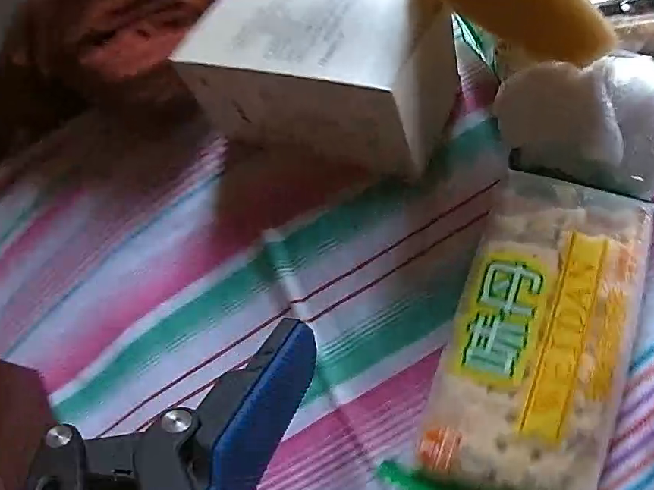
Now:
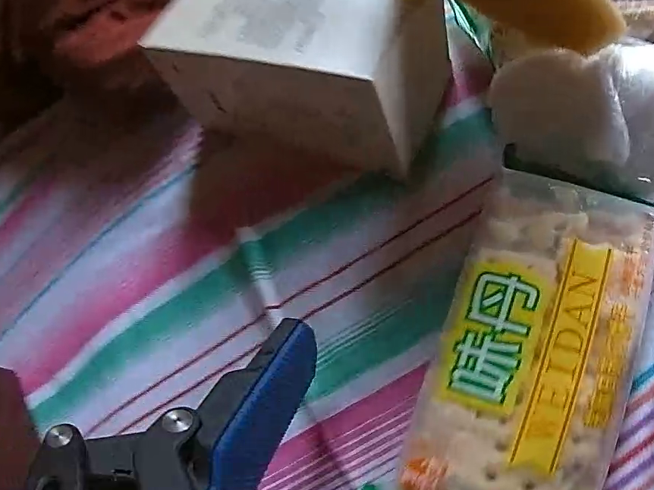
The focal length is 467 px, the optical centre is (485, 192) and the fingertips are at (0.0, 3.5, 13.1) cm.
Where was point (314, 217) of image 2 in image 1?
[335, 218]
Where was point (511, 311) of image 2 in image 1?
[518, 295]
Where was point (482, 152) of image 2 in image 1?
[489, 158]
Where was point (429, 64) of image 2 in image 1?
[441, 77]
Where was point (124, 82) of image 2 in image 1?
[150, 96]
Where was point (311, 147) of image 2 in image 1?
[331, 154]
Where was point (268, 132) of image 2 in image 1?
[293, 142]
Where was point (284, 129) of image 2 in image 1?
[306, 139]
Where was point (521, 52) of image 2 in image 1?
[523, 65]
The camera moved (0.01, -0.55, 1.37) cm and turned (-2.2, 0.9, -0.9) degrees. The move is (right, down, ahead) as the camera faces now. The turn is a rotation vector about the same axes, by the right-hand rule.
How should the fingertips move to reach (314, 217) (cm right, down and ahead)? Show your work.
Same point in image 1: (335, 218)
Lens distortion: small
Corrected for the turn = (335, 218) rotated by (2.2, -0.9, 0.9) degrees = (327, 198)
Disparity in y = 198 − 217 = -19 px
Pixels from centre = 198 − 192 = 6 px
Depth = (focal length × move down − pixels from centre × move ahead) / disparity = (467 × (-0.55) − 6 × 1.37) / (-19) = (-256.85 − 8.22) / (-19) = -265.07 / (-19) = 14.0 cm
Right of the camera ≈ -5.3 cm
Down from the camera ≈ 0.8 cm
Offset = (right, down, depth) − fingertips = (-5.3, 0.8, 14.0) − (0.0, 3.5, 13.1) = (-5.3, -2.7, 0.9) cm
Is that point where the fingertips would close? no
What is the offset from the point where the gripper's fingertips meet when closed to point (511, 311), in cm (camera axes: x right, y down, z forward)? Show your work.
Same point in image 1: (518, 295)
Lens distortion: small
Corrected for the turn = (518, 295) rotated by (2.2, -0.9, 0.9) degrees = (509, 277)
Disparity in y = 277 − 311 = -34 px
Pixels from centre = 277 − 192 = 85 px
Depth = (focal length × move down − pixels from centre × move ahead) / disparity = (467 × (-0.55) − 85 × 1.37) / (-34) = (-256.85 − 116.45) / (-34) = -373.3 / (-34) = 11.0 cm
Right of the camera = (x − centre x) × depth / focal length = (511 − 485) × 11.0 / 467 = 0.6 cm
Down from the camera = (y − centre y) × depth / focal length = (311 − 192) × 11.0 / 467 = 2.8 cm
Offset = (right, down, depth) − fingertips = (0.6, 2.8, 11.0) − (0.0, 3.5, 13.1) = (0.6, -0.7, -2.1) cm
Is that point where the fingertips would close? maybe
